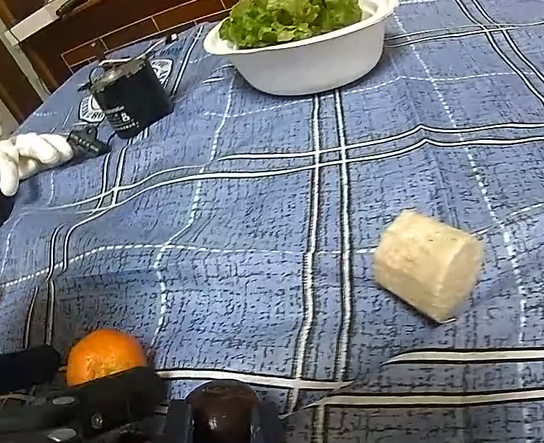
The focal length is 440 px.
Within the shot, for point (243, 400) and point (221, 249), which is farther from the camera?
point (221, 249)

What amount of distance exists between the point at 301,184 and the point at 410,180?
58 mm

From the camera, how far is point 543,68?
254 mm

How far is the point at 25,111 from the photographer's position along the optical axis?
4.763 feet

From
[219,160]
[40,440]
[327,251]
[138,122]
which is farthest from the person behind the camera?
[138,122]

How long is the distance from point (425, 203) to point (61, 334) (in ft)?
0.62

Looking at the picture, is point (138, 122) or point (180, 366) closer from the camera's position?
point (180, 366)

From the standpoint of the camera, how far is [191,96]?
1.204 ft

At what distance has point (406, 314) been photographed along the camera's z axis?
0.15m

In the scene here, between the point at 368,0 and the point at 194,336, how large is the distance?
0.948 ft

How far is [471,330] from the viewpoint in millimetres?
139

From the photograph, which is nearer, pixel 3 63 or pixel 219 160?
pixel 219 160

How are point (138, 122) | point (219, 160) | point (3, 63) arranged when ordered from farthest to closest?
point (3, 63)
point (138, 122)
point (219, 160)

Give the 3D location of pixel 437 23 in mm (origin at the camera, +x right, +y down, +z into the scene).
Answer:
(152, -182, 343)

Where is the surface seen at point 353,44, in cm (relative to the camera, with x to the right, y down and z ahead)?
(5.6, -11.8, 26.7)

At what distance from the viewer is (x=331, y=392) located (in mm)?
139

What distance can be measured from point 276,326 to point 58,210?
216 millimetres

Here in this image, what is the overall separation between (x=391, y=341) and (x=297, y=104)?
201mm

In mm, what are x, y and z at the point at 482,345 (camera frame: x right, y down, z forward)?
(75, 39, 134)

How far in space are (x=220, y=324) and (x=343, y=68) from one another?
0.20 meters

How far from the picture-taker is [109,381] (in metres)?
0.13

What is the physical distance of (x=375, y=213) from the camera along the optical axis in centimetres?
19.9

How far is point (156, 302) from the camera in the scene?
0.633 ft
